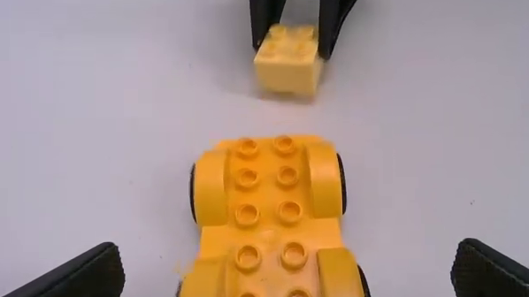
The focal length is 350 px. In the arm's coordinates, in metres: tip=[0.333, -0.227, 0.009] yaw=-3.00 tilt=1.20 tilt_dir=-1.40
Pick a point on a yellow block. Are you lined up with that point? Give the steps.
Yellow block: at (288, 64)
Where the gripper would land if lowered vertically: (293, 285)
Gap right in the image: about -0.001 m
Gap up in the image: about 0.110 m
Image right, in the arm's axes = (cos(yaw), sin(yaw)) = (cos(-3.00), sin(-3.00)) = (-0.990, -0.141)
Image up, in the arm's axes = (-sin(yaw), cos(yaw)) = (0.141, -0.990)
Move = gap right * image right + gap up * image up = -0.001 * (-0.990, -0.141) + 0.110 * (0.141, -0.990) = (0.016, -0.109) m
Goal = tip + move = (0.333, -0.227) + (0.016, -0.109) = (0.349, -0.336) m
Length of the move = sqrt(0.016^2 + (-0.109)^2) = 0.110 m
Lined up (within 0.02 m)? 0.110 >= 0.02, so no
